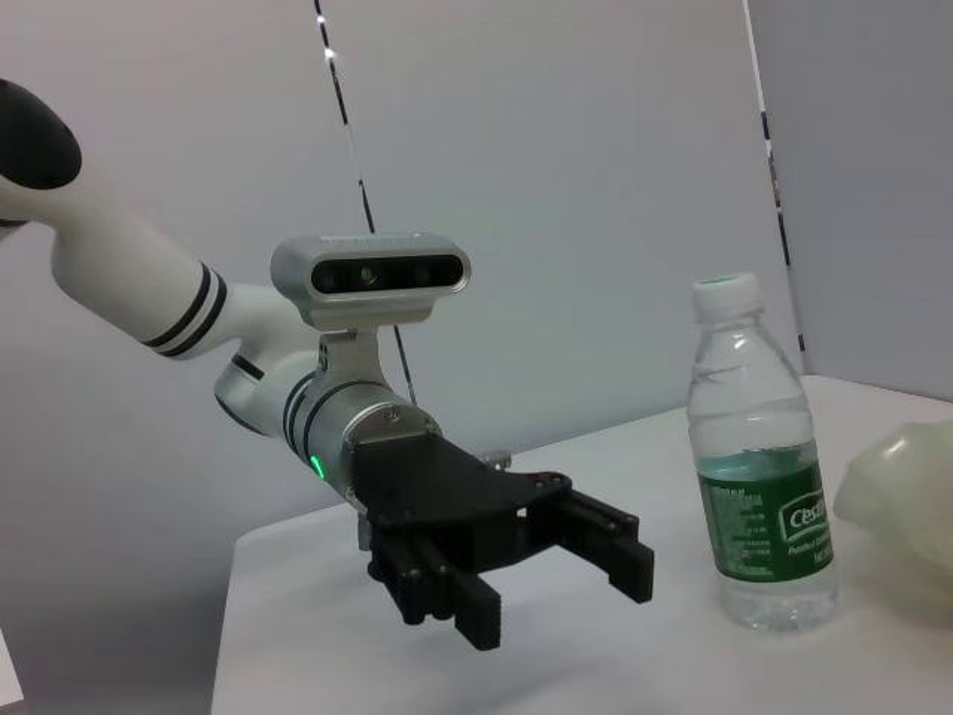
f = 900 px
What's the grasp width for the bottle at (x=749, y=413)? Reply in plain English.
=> That'd be about 5.8 cm.
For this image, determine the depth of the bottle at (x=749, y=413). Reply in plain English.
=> 43.8 cm.
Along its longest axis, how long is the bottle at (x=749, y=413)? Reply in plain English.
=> Maybe 17.9 cm.
